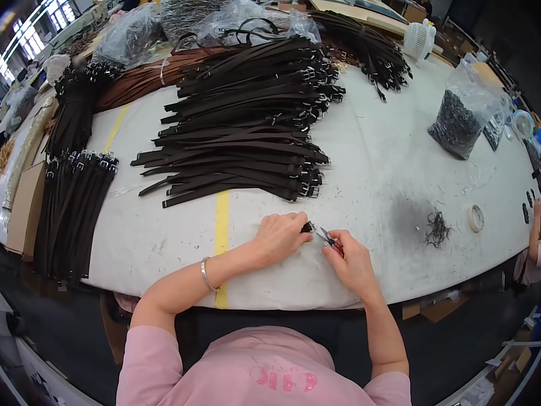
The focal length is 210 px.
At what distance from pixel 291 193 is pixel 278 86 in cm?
24.2

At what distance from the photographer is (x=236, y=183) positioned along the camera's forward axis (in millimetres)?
402

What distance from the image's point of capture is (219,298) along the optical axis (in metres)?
0.331

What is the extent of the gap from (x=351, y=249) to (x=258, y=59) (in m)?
0.459

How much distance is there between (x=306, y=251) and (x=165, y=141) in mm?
372

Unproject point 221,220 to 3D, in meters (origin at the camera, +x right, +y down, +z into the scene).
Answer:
(-0.093, 0.034, 0.384)

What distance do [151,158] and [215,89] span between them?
0.221m

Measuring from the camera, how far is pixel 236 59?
16.28 inches

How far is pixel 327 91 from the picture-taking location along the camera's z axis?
45.2 centimetres

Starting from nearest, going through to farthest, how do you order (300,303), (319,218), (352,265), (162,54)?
(352,265) → (300,303) → (319,218) → (162,54)

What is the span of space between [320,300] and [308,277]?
0.050m

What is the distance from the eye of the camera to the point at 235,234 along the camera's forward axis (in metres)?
0.373

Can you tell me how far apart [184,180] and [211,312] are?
13.76 inches

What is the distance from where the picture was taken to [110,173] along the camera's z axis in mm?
399

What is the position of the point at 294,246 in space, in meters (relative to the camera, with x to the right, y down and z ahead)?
(0.039, 0.070, 0.330)

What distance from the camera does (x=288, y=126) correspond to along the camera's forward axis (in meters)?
0.423

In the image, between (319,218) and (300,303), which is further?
(319,218)

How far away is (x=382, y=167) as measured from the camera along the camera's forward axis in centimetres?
44.4

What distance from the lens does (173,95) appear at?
47.8 cm

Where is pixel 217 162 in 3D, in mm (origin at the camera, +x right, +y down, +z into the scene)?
(-105, -80, 399)

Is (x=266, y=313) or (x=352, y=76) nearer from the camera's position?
(x=266, y=313)

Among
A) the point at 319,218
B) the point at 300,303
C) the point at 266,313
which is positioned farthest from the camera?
the point at 266,313

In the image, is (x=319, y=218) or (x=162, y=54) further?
(x=162, y=54)
